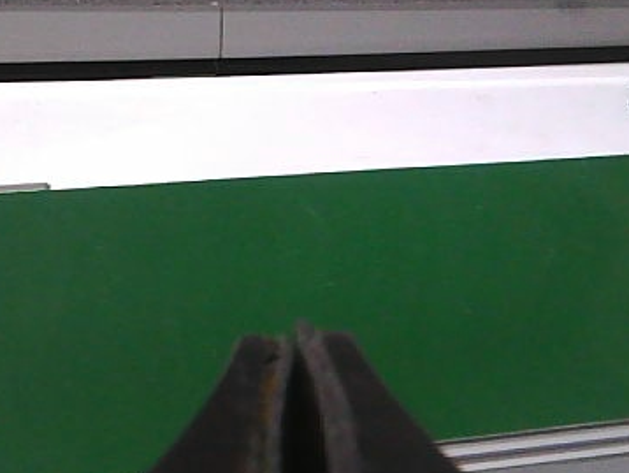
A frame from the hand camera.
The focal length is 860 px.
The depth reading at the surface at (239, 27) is 22.3 in.
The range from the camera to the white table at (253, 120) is 21.8 in.
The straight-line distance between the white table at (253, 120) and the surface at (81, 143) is 4.3 in.
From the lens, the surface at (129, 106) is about 21.7 in away.
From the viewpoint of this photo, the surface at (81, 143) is 20.5 in away.
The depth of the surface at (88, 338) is 13.4 in.
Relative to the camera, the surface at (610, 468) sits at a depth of 15.9 in.
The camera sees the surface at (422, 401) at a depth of 13.2 in.
